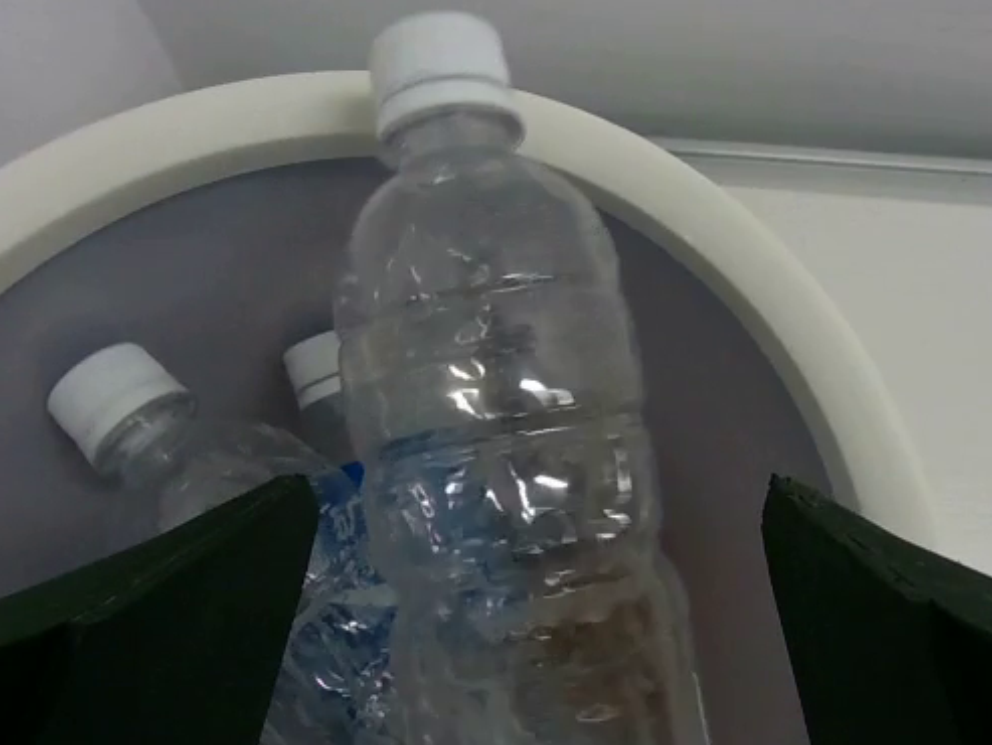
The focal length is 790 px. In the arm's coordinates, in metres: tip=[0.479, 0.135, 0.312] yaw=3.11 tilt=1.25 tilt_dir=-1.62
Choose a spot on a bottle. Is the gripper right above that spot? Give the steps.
Bottle: pixel (119, 405)
Where the gripper would land: (525, 637)
Error right in the picture ≈ -0.110 m
Error up in the picture ≈ 0.040 m
Picture right, in the arm's axes = (cos(yaw), sin(yaw)) = (cos(3.11), sin(3.11)) = (-1.000, 0.032)
Picture up, in the arm's axes = (-sin(yaw), cos(yaw)) = (-0.032, -1.000)
Move = error right · picture right + error up · picture up = -0.110 · (-1.000, 0.032) + 0.040 · (-0.032, -1.000) = (0.109, -0.044) m
New position = tip + move = (0.479, 0.135) + (0.109, -0.044) = (0.588, 0.091) m
Distance to move = √(0.109² + (-0.044)²) = 0.118 m
Lined up (within 0.02 m)? 0.118 ≥ 0.02, so no
